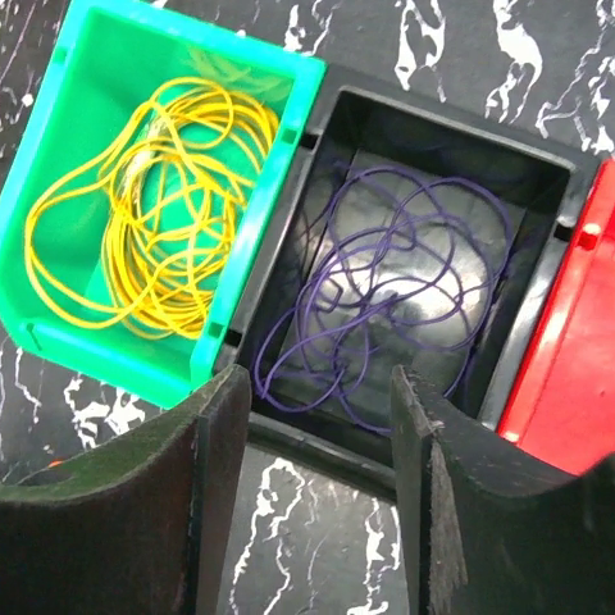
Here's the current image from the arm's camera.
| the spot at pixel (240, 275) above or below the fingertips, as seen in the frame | above |
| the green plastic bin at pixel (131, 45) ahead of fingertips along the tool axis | 0.181 m |
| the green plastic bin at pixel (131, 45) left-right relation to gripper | left |
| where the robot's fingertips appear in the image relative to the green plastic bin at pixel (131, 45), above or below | below |
